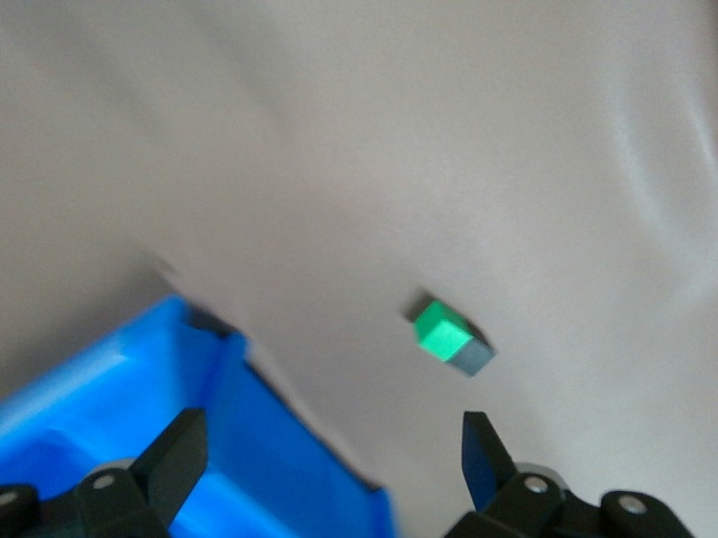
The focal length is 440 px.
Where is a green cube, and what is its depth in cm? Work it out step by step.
Location: (442, 330)
Endpoints: (422, 313), (459, 349)
Size in the image = √((459 - 422)² + (349 - 313)²) = 52 px
True size ≈ 4.6 cm
Distance from the camera = focal length × true size / size in the image = 440 × 4.6 / 52 = 38.9 cm
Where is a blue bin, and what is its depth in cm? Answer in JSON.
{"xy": [273, 482], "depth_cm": 32.8}
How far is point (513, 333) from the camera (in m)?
0.414
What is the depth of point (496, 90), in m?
0.324
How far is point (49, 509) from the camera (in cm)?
10.3
